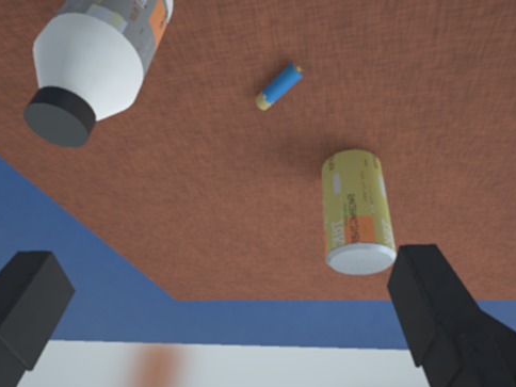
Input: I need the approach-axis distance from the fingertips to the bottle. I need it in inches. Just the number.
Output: 4.3
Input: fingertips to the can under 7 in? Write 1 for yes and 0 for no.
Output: 0
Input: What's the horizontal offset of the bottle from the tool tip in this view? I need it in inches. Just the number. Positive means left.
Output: 3.0
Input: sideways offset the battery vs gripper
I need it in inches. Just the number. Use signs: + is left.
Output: -1.0
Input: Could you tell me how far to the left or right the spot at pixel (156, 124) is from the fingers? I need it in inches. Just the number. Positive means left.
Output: 4.0
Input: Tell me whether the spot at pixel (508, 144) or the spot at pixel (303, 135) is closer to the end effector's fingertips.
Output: spot at pixel (303, 135)
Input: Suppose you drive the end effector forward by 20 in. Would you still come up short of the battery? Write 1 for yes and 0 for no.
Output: 0
